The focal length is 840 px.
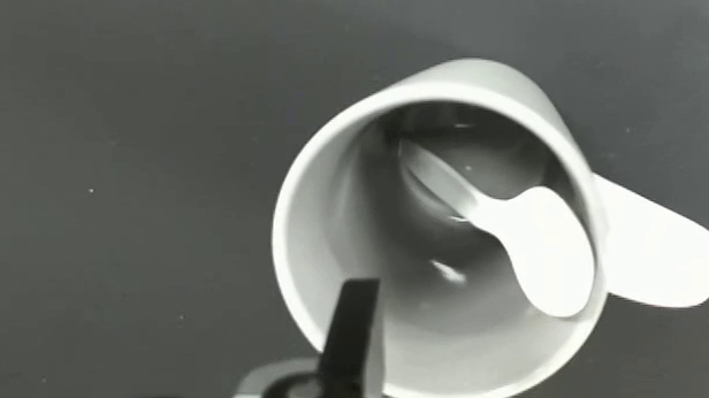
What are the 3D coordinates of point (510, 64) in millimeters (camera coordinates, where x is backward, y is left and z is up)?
(-320, -60, 52)

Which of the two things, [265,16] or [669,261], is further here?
[265,16]

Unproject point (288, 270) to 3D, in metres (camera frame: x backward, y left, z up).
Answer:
(-0.213, 0.016, -0.018)

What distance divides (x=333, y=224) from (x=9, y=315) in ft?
0.677

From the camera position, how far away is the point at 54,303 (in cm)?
38.7

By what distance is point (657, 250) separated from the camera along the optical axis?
0.780ft

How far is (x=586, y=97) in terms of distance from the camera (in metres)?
0.316

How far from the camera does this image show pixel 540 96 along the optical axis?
0.297 meters

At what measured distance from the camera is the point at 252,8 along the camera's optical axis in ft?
1.096

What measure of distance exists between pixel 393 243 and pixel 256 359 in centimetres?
10.9

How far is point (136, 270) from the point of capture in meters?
0.375

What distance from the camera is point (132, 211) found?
36.8 centimetres

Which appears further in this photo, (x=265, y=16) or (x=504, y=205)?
(x=265, y=16)

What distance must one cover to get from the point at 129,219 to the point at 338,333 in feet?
0.821

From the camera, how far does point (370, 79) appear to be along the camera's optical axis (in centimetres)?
33.2

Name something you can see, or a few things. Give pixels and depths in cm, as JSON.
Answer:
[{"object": "white spoon", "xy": [550, 253], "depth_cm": 21.9}, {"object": "handle", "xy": [668, 250], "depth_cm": 23.7}]

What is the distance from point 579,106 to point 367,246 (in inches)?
4.09

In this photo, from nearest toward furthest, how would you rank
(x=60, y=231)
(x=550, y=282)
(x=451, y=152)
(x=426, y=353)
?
1. (x=550, y=282)
2. (x=426, y=353)
3. (x=451, y=152)
4. (x=60, y=231)
